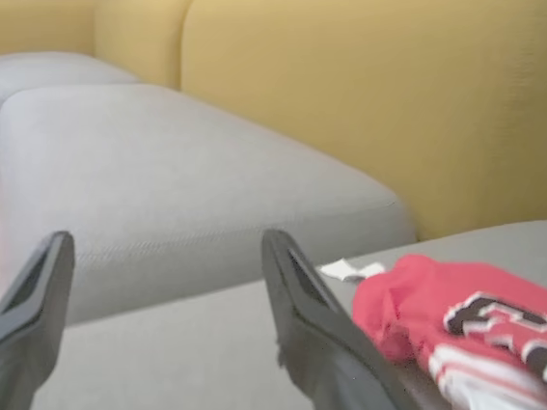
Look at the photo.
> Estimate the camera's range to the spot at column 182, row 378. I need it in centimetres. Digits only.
28.2
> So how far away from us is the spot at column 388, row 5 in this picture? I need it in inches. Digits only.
32.4
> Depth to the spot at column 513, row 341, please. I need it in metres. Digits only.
0.248
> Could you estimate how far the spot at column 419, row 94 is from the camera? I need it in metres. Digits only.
0.781
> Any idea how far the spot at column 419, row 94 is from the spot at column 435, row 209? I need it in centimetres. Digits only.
17.8
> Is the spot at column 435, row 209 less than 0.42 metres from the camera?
no
